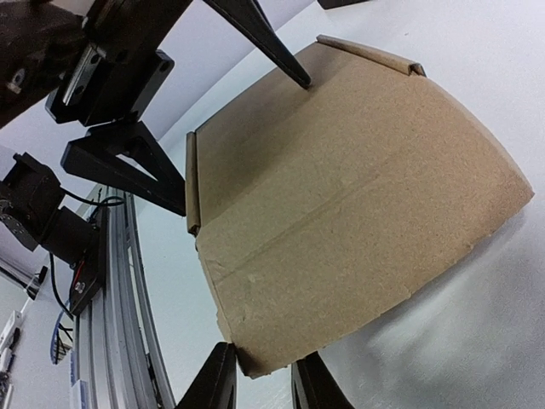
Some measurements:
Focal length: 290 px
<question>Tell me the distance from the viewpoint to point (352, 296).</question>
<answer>It's about 7.6 cm away.</answer>
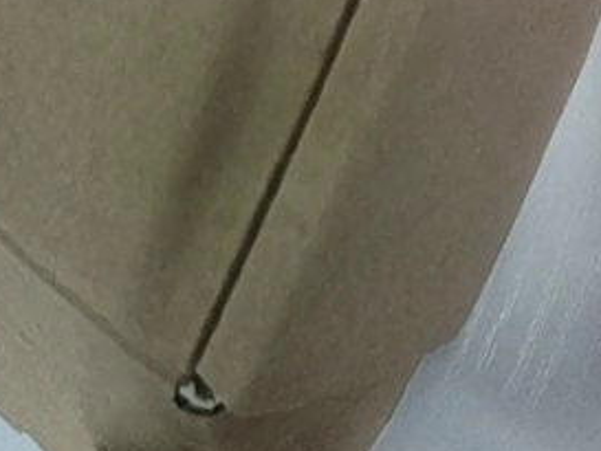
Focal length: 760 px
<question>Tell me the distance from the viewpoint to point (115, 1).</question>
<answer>It's about 7.2 cm away.</answer>
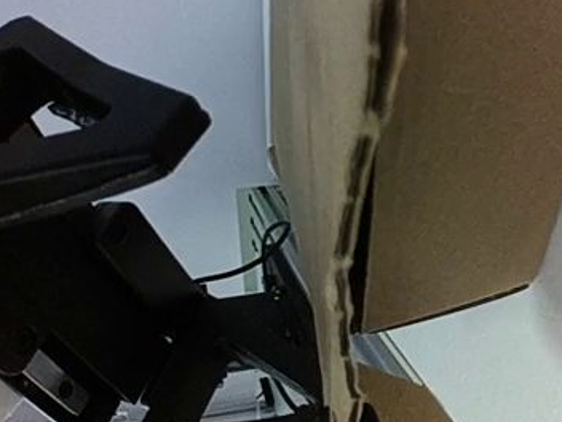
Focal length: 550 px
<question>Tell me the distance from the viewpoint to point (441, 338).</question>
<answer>It's about 22.8 cm away.</answer>
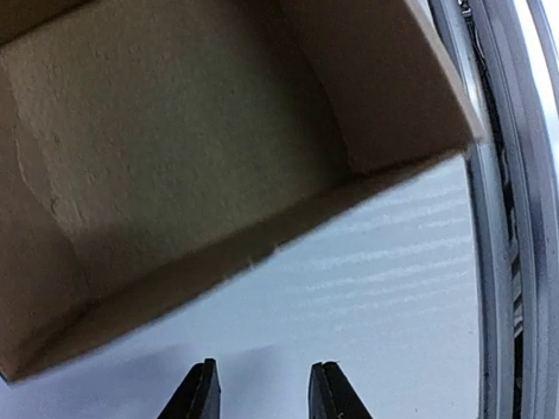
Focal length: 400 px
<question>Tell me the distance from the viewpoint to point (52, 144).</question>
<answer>It's about 12.0 cm away.</answer>
